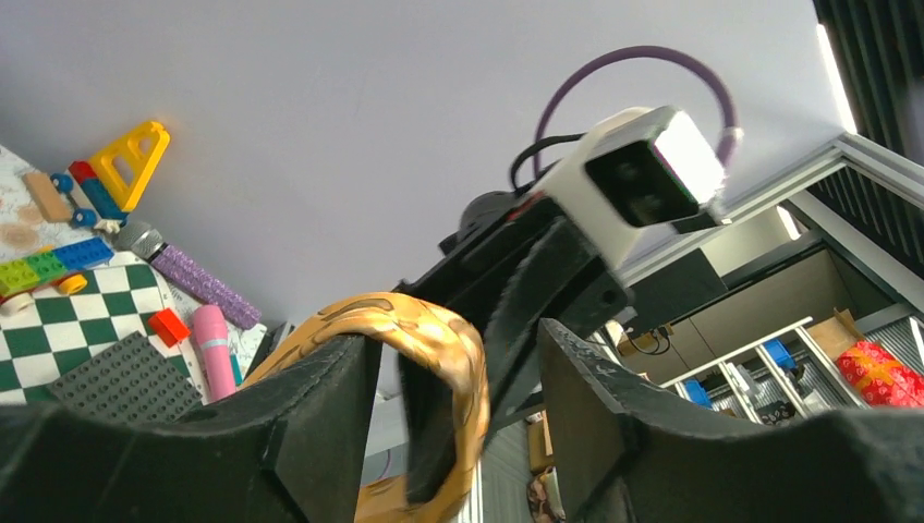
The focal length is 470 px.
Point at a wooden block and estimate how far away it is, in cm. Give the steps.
Position in the image: (56, 213)
Opposite edges: (30, 172), (62, 222)
Span in the image = sqrt((62 - 30)^2 + (222 - 172)^2) = 59 px
Physical span: about 8.1 cm
Distance = focal length * physical span / span in the image = 470 * 8.1 / 59 = 64.5 cm
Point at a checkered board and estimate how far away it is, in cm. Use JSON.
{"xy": [59, 332], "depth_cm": 57.4}
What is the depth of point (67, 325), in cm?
58.5
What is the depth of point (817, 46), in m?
0.607
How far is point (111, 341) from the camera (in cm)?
61.7
